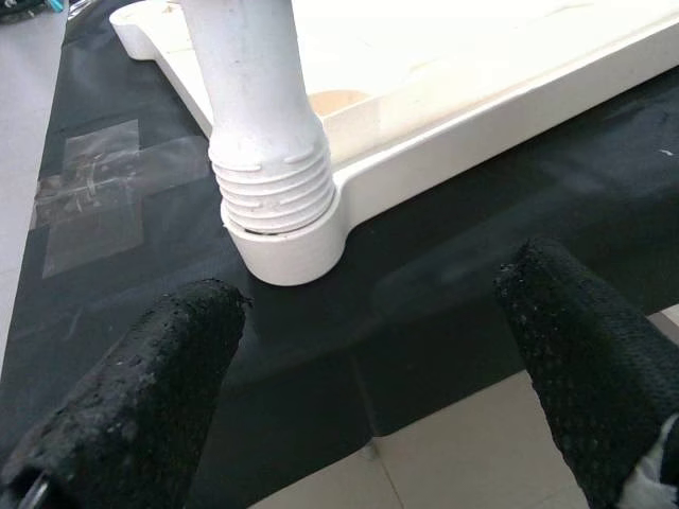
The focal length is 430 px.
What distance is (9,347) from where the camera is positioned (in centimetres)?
20.2

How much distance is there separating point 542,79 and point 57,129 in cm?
35.6

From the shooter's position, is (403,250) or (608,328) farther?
(403,250)

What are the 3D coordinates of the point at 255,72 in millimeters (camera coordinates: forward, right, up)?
(131, -27, 56)

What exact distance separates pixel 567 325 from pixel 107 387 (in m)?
0.074

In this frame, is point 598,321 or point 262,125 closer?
point 598,321

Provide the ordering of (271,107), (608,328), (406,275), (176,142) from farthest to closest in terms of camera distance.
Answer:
(176,142)
(406,275)
(271,107)
(608,328)

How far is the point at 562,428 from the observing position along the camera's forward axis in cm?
7.6

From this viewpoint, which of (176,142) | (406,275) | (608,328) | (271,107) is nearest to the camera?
(608,328)

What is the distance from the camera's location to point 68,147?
0.322m

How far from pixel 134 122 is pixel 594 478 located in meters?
0.365

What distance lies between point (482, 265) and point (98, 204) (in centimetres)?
23.3

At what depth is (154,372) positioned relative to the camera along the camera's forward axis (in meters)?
0.063

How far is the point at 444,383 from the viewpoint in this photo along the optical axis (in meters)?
0.220

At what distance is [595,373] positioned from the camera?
68 millimetres

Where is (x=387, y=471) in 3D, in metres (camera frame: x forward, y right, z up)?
(0.810, 0.081, -0.405)

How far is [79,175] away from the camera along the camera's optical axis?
295 millimetres

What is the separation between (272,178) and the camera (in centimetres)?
15.3

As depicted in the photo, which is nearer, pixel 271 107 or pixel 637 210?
pixel 271 107

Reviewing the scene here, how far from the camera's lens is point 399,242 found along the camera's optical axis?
215 millimetres

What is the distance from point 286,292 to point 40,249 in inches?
6.13

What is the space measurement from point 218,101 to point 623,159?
0.692ft

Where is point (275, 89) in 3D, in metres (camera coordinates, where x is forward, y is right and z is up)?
(0.137, -0.022, 0.053)
